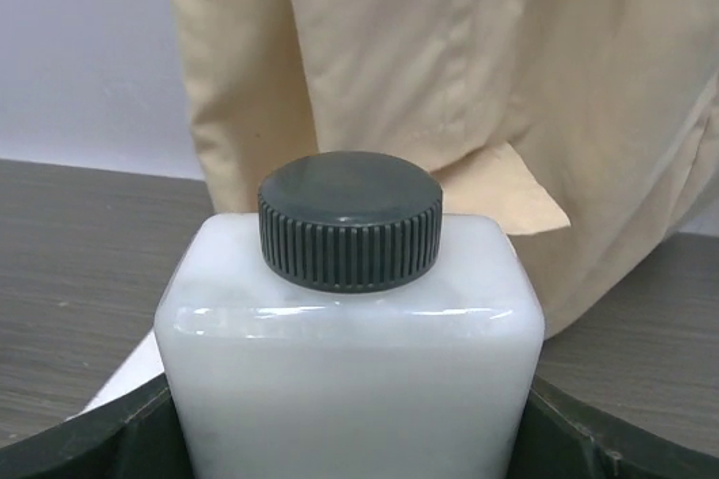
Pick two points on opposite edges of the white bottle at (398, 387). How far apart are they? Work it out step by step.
True size: about 6.6 cm
Edge pixels: (171, 387), (528, 387)
Size in pixels = 528 - 171 = 357 px
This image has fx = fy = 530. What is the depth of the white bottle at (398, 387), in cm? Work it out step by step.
Distance from the camera = focal length * true size / size in pixels = 530 * 6.6 / 357 = 9.8 cm
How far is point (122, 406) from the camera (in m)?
0.104
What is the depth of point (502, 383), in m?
0.096
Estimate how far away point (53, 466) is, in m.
0.073
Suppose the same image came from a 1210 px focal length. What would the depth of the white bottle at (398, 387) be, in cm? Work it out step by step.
Distance from the camera = focal length * true size / size in pixels = 1210 * 6.6 / 357 = 22.4 cm
